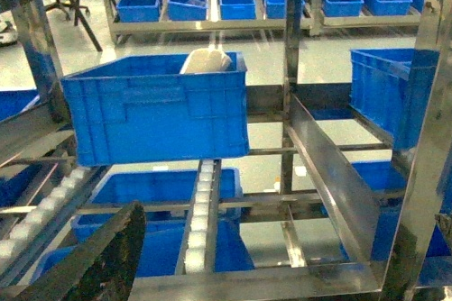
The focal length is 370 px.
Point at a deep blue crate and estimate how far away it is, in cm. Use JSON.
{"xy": [156, 105], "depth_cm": 62.8}
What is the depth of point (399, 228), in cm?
33.6
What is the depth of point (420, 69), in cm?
27.8
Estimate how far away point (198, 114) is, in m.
0.643
